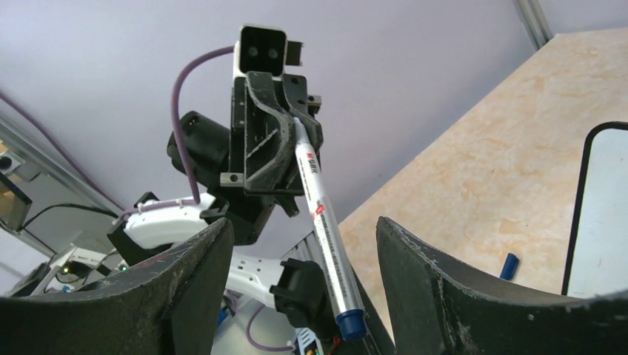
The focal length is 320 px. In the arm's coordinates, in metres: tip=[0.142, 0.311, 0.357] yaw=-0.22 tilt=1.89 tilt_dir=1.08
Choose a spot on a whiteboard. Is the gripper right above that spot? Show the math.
Whiteboard: pixel (596, 270)
Going straight down, the gripper lands: below the image
Gap right in the image: about 0.137 m
Gap up in the image: about 0.097 m
Image right, in the arm's axes = (cos(yaw), sin(yaw)) = (cos(-0.22), sin(-0.22)) = (0.976, -0.218)
Image up, in the arm's axes = (-sin(yaw), cos(yaw)) = (0.218, 0.976)
Move = gap right * image right + gap up * image up = 0.137 * (0.976, -0.218) + 0.097 * (0.218, 0.976) = (0.155, 0.065) m
New position = tip + move = (0.142, 0.311) + (0.155, 0.065) = (0.297, 0.376) m
Length of the move = sqrt(0.155^2 + 0.065^2) = 0.168 m
Lined up (within 0.02 m)? 0.168 >= 0.02, so no
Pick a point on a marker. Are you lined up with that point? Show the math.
Marker: pixel (347, 306)
Going straight down, the gripper lands: below the image
Gap right in the image: about 0.010 m
Gap up in the image: about -0.046 m (measured in the arm's xy plane; from this camera angle, the point appears above the landing spot)
Image right, in the arm's axes = (cos(yaw), sin(yaw)) = (cos(-0.22), sin(-0.22)) = (0.976, -0.218)
Image up, in the arm's axes = (-sin(yaw), cos(yaw)) = (0.218, 0.976)
Move = gap right * image right + gap up * image up = 0.010 * (0.976, -0.218) + (-0.046) * (0.218, 0.976) = (0.000, -0.047) m
New position = tip + move = (0.142, 0.311) + (0.000, -0.047) = (0.142, 0.264) m
Length of the move = sqrt(0.000^2 + (-0.047)^2) = 0.047 m
Lined up (within 0.02 m)? 0.047 >= 0.02, so no
